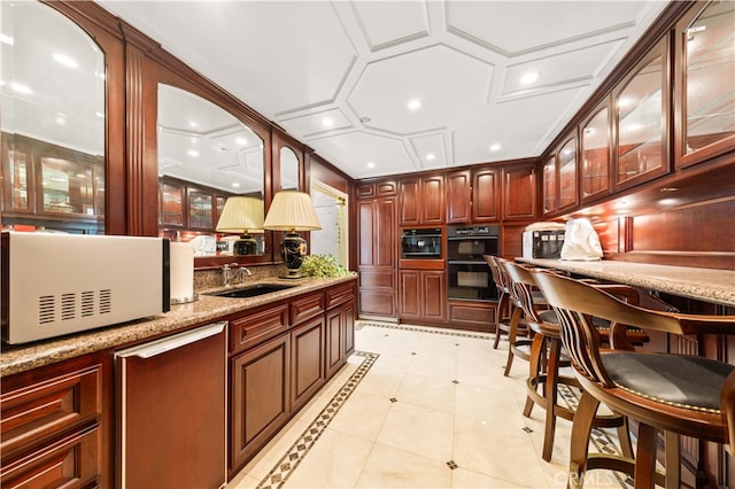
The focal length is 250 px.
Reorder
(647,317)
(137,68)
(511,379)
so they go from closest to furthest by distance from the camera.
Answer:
1. (647,317)
2. (137,68)
3. (511,379)

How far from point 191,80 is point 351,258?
2.87m

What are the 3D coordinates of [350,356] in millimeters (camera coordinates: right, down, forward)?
(-180, 1213, 2723)

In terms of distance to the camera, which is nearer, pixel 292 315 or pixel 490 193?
pixel 292 315

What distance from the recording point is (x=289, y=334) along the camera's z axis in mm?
1618

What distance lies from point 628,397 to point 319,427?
1607 mm

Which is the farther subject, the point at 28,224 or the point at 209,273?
the point at 209,273

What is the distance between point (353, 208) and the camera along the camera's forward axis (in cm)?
412

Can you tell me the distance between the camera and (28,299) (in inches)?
26.9

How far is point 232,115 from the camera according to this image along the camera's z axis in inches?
78.9

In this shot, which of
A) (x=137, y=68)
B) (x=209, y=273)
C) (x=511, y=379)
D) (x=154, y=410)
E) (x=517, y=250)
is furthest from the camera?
(x=517, y=250)

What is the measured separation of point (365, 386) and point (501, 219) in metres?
2.75

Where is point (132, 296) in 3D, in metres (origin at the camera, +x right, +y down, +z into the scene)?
(-0.84, 0.19, 0.90)

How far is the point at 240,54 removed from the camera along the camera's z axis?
1.56 meters

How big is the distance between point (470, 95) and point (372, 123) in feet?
2.89

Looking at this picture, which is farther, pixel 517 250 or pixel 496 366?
pixel 517 250

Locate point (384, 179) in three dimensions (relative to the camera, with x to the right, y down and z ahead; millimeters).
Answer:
(266, -1036, 4012)

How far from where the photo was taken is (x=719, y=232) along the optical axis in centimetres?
136

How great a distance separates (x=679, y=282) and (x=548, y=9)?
138cm

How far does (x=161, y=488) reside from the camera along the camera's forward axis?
92cm

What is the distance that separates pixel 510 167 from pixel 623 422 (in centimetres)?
303

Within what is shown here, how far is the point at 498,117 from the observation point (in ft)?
7.52

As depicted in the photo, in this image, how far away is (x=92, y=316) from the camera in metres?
0.80
